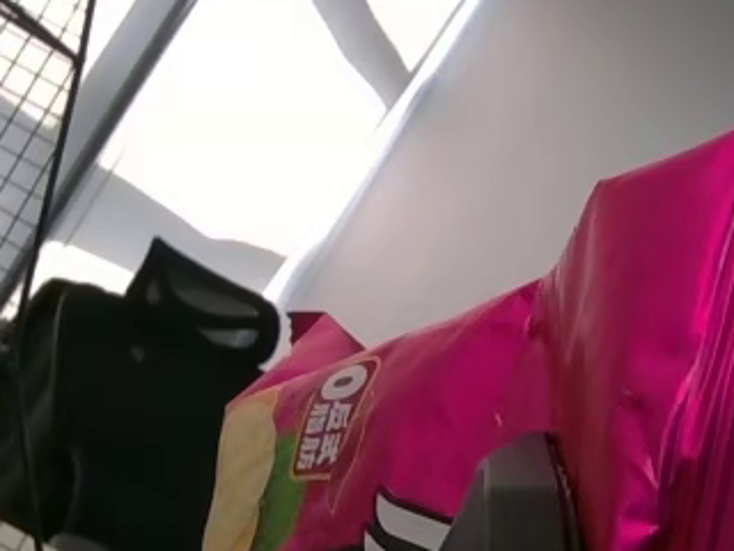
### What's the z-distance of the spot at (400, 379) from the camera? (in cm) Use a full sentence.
The distance from the camera to the spot at (400, 379) is 13.9 cm.

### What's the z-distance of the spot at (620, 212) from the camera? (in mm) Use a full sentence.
From the lens, the spot at (620, 212) is about 86 mm away.

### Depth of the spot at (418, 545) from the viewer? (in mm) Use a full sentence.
From the lens, the spot at (418, 545) is about 120 mm away.

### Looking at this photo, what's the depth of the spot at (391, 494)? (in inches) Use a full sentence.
The spot at (391, 494) has a depth from the camera of 5.1 in.

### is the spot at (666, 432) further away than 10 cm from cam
nope

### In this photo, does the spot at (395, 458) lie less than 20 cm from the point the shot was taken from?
yep

